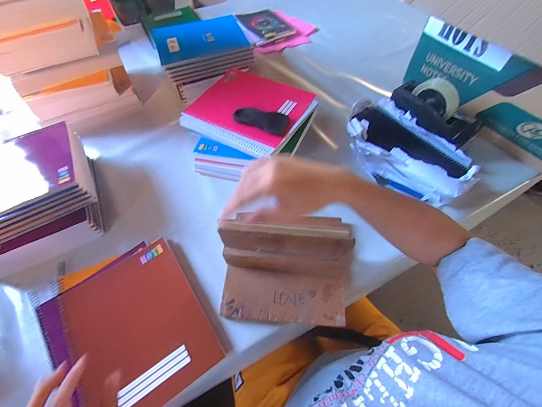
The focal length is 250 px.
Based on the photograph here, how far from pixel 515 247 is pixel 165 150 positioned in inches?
67.73

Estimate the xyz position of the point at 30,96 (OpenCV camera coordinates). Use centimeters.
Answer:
(-56.2, -25.0, 59.2)

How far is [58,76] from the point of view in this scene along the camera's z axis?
61.3 cm

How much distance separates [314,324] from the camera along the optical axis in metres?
0.41

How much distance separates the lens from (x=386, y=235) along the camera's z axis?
1.094 feet

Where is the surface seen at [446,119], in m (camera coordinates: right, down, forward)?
(0.390, -0.187, 0.564)

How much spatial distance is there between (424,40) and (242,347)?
79.5 cm

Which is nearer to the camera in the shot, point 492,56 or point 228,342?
point 228,342

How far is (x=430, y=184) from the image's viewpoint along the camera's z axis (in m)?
0.52

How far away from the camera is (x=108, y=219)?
0.55 m

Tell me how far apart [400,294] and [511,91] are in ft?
2.85

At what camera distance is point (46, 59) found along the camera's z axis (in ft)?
1.90

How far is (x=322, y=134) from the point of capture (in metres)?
0.65

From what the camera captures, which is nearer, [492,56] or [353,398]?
[353,398]

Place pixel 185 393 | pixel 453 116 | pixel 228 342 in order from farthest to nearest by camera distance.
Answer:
pixel 453 116, pixel 228 342, pixel 185 393

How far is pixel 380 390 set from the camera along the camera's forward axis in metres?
0.26

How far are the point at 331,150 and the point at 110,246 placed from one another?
21.09 inches

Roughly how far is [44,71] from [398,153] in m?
0.84

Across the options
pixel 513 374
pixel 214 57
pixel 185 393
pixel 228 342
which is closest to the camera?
pixel 513 374

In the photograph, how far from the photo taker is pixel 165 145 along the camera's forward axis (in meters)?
0.65

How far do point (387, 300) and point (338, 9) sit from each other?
1.21 meters

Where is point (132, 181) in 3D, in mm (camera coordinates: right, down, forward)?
(-326, -52, 596)

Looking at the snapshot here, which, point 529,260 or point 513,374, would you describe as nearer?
point 513,374
